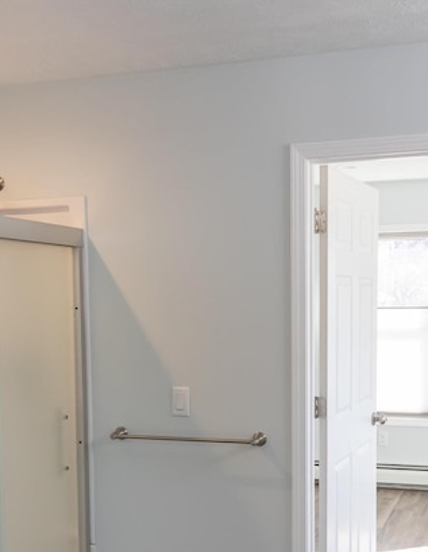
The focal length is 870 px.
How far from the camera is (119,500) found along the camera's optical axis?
3.51 m

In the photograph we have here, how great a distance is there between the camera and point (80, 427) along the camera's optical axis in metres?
3.51

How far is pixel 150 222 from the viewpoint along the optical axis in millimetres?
3504

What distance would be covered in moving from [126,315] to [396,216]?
3.86 m

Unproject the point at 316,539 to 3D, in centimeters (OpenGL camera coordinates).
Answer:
(44, -112, -358)

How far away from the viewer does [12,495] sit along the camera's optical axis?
119 inches

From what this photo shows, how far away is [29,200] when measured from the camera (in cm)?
366

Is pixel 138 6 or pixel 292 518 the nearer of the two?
pixel 138 6

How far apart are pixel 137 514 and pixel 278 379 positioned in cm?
83

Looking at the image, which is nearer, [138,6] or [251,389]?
[138,6]

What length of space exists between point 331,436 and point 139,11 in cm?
174

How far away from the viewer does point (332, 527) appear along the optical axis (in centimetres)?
345

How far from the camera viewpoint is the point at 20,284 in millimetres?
3137

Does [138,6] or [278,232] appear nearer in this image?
[138,6]

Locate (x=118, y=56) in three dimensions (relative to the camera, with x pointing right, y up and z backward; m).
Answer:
(-0.35, 0.79, -3.26)

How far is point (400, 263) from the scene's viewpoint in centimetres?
694

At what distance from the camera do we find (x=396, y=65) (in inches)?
126

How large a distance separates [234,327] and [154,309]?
341mm

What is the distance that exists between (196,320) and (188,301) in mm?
82

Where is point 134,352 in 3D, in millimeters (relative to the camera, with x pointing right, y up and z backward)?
(-324, -314, -3504)

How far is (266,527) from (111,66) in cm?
187
